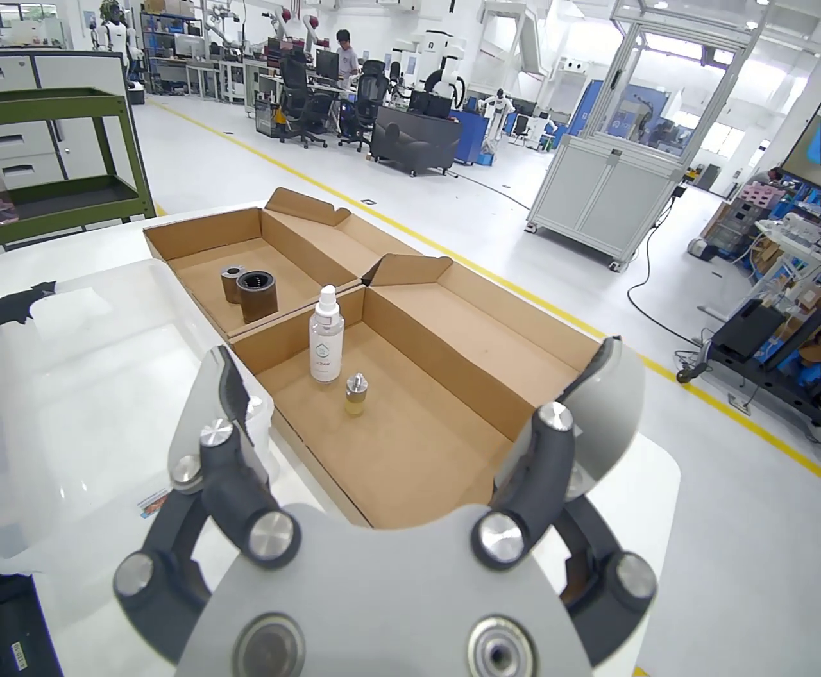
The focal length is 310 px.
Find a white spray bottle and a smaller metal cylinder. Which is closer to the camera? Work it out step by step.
White spray bottle: pixel (327, 339), depth ≈ 35.3 cm
Smaller metal cylinder: pixel (229, 283), depth ≈ 46.1 cm
Depths: 35.3 < 46.1
Answer: white spray bottle
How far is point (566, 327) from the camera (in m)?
0.526
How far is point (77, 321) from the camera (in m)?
0.352
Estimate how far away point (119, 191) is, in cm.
108.0
